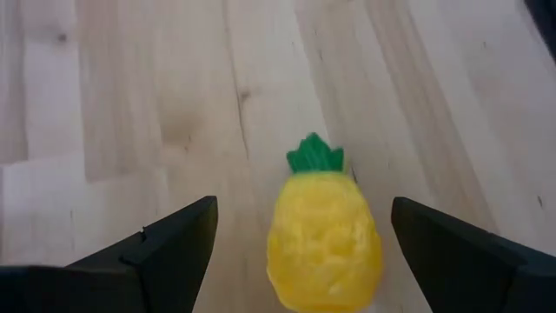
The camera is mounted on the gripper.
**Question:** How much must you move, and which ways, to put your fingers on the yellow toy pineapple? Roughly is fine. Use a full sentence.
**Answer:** To bring the fingertips to the yellow toy pineapple, the gripper must move 1 cm to the right, 0 cm down and 1 cm back.

